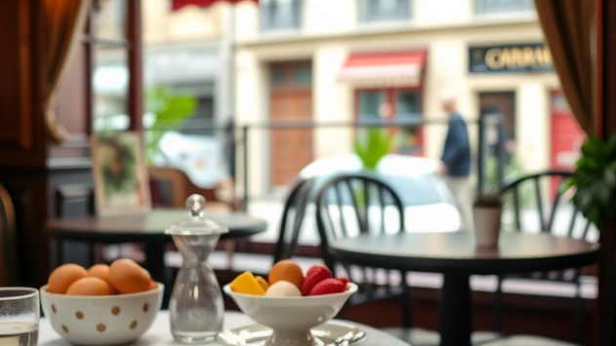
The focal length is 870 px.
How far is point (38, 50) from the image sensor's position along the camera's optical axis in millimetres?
4284

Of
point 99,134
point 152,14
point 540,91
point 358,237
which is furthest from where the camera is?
point 152,14

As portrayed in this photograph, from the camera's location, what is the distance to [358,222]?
11.9 ft

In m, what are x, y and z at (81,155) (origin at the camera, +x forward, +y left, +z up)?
(4.57, 1.20, 0.09)

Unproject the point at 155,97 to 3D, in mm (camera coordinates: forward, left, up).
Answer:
(12158, 2137, 1056)

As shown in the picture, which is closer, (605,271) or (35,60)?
(605,271)

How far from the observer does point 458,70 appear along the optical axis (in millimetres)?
16831

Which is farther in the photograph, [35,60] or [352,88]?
[352,88]

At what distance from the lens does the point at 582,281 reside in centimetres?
432

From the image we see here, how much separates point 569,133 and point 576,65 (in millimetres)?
13104

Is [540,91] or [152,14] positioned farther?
[152,14]

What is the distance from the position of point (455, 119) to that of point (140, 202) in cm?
286

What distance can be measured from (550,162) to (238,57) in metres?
6.94

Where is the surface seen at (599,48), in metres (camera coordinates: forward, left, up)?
(3.16, -1.03, 0.44)

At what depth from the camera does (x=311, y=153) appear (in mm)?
17759

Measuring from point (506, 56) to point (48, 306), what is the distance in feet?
51.3

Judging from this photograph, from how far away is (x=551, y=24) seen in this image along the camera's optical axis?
11.9 ft

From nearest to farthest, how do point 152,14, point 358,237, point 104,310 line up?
point 104,310, point 358,237, point 152,14

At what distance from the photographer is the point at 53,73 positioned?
434 cm

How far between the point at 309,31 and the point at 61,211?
573 inches

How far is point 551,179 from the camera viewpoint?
14.6 m

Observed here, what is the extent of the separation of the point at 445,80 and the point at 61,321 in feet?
52.3

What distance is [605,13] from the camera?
124 inches
